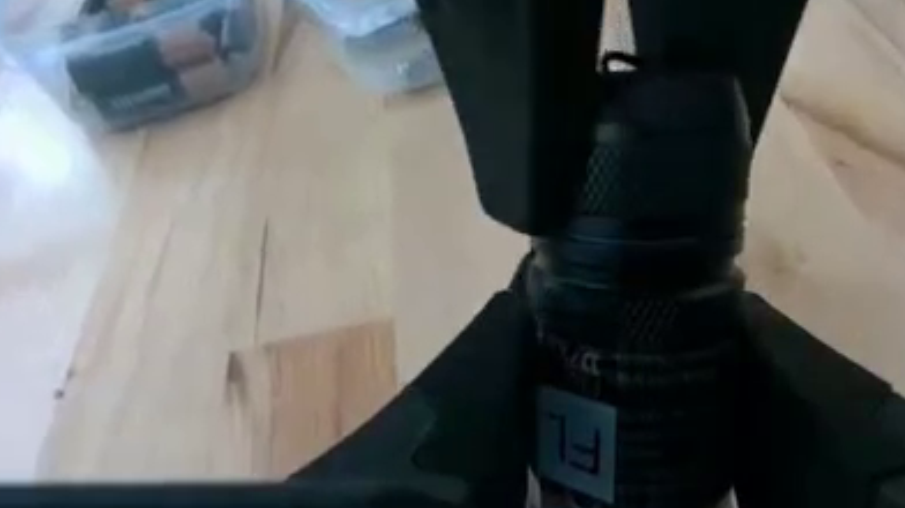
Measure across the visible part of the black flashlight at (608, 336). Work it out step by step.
Physical span: about 2.4 cm
Edge pixels: (533, 333), (738, 342)
Span in pixels = sqrt((738 - 533)^2 + (342 - 333)^2) = 205 px
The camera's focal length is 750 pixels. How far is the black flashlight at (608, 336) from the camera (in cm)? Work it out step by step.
Depth = focal length * physical span / span in pixels = 750 * 2.4 / 205 = 8.8 cm
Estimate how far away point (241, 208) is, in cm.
25.0
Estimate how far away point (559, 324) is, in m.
0.09
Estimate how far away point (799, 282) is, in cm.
20.4
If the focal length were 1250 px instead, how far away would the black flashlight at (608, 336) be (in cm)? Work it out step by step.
Depth = focal length * physical span / span in pixels = 1250 * 2.4 / 205 = 14.6 cm
